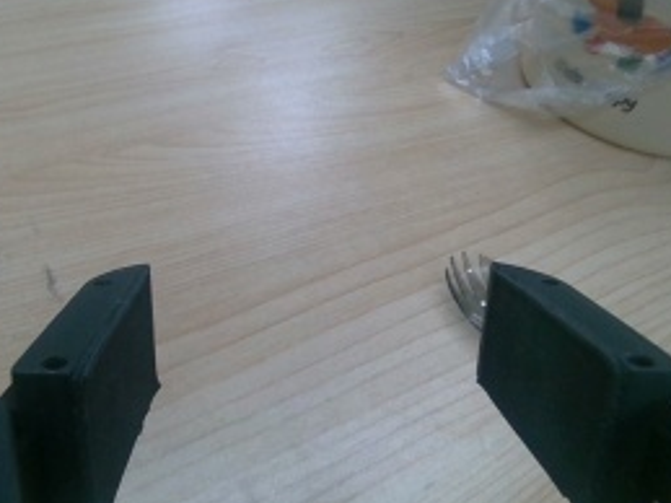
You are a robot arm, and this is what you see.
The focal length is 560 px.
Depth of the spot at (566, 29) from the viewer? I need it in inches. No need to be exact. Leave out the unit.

12

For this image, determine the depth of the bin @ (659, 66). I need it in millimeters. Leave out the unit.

290

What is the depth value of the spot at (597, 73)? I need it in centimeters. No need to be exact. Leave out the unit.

30

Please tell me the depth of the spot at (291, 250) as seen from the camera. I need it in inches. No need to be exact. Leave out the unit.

9

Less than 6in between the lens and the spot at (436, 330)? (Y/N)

N

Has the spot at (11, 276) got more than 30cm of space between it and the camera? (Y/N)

N

